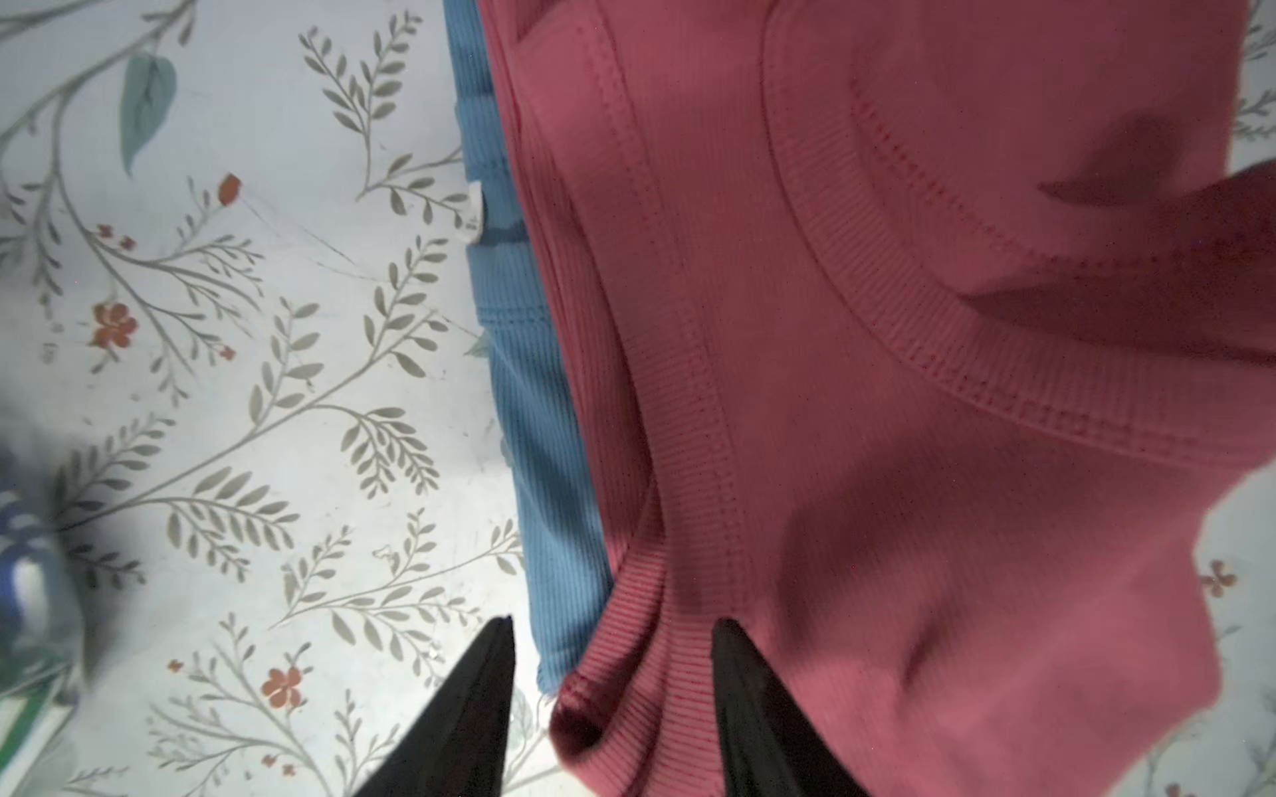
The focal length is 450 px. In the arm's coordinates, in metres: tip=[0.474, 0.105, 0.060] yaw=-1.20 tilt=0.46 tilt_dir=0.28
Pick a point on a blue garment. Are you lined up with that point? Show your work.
Blue garment: pixel (569, 571)
Spot straight below the gripper: (618, 603)
Error right in the picture: about -0.013 m
Error up in the picture: about 0.005 m
Picture right, in the arm's axes = (cos(yaw), sin(yaw)) = (cos(-1.20), sin(-1.20)) = (0.362, -0.932)
Picture up, in the arm's axes = (-sin(yaw), cos(yaw)) = (0.932, 0.362)
Move = error right * picture right + error up * picture up = -0.013 * (0.362, -0.932) + 0.005 * (0.932, 0.362) = (0.000, 0.014) m
Goal = tip + move = (0.474, 0.105) + (0.000, 0.014) = (0.474, 0.119) m
Distance to move = sqrt(0.000^2 + 0.014^2) = 0.014 m
Lined up (within 0.02 m)? 0.014 < 0.02, so yes
